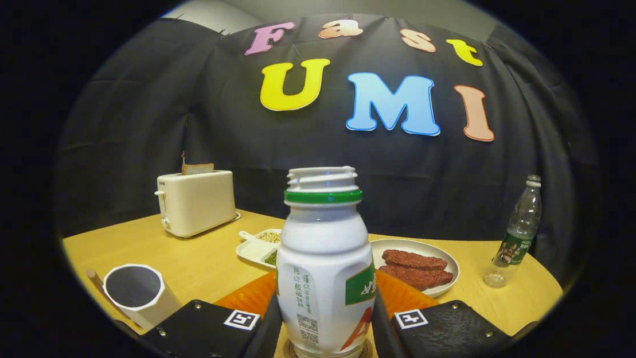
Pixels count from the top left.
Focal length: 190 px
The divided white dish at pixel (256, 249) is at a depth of 328 mm.
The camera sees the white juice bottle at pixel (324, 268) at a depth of 75 mm.
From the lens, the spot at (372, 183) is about 593 mm away.
